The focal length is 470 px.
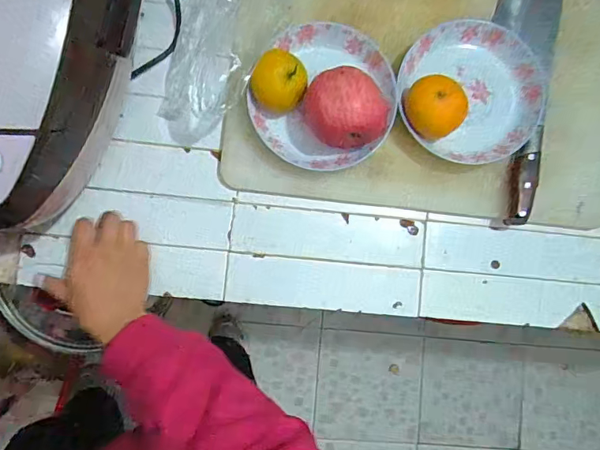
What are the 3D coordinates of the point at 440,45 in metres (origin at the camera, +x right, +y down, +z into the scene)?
(0.167, -0.214, 0.553)

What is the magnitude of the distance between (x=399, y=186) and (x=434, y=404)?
0.863 meters

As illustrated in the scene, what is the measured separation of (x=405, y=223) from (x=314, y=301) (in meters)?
0.147

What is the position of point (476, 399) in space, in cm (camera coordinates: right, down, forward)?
(46.7, 46.0, 123.1)

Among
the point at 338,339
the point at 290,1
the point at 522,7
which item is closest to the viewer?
the point at 290,1

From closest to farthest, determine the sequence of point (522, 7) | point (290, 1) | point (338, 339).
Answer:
1. point (290, 1)
2. point (522, 7)
3. point (338, 339)

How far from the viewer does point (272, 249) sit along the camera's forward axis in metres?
0.566

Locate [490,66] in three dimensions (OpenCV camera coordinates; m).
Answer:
(0.228, -0.189, 0.556)

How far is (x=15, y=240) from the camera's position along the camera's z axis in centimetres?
53.8

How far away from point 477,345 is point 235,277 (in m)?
0.905

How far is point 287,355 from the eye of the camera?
121.2cm

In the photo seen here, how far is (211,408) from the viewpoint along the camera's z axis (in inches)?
15.76

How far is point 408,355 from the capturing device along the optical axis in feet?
4.000

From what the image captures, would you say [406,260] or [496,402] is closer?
[406,260]

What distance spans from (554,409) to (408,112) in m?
1.025

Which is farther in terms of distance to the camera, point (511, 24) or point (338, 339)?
point (338, 339)

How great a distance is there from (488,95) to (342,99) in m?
0.201

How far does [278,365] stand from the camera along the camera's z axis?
1.213 metres

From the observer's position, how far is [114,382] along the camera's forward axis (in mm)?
415

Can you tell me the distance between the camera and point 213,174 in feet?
1.844

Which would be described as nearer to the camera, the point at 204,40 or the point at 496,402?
the point at 204,40

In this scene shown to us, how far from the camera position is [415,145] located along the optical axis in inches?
21.59

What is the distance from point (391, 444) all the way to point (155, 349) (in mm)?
993
